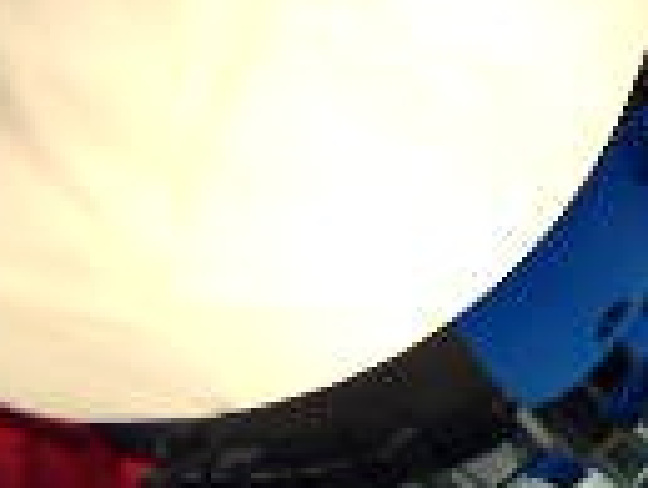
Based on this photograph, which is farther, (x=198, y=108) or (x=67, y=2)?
(x=198, y=108)

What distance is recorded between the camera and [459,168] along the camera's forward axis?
0.29 meters

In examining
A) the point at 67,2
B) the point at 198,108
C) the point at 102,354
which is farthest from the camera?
the point at 102,354

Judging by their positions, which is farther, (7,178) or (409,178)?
(409,178)

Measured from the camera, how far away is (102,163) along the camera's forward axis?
174mm

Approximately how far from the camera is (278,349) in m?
0.32

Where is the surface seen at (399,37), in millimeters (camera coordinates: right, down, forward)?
(50, -120, 206)

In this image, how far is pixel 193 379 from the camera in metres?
0.30

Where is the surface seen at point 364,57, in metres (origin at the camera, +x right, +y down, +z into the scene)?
(0.026, -0.105, 0.204)

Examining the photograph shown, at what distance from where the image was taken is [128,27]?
140 millimetres

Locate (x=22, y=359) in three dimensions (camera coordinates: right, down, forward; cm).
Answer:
(-20.4, 10.4, 23.1)

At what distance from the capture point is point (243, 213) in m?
0.23

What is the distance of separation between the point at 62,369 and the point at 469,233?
13.56 inches

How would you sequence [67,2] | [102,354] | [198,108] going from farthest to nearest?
[102,354] > [198,108] > [67,2]

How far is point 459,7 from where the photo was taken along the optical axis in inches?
8.31

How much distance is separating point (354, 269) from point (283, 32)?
7.27 inches

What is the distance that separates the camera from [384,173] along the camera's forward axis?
0.26m

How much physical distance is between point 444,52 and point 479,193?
137 millimetres

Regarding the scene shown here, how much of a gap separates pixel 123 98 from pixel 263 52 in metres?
0.08

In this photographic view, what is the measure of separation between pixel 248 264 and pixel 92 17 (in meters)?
0.18

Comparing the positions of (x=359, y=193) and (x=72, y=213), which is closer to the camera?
(x=72, y=213)

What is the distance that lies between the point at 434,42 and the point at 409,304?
0.23 metres

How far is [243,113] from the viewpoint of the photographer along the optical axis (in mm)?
192
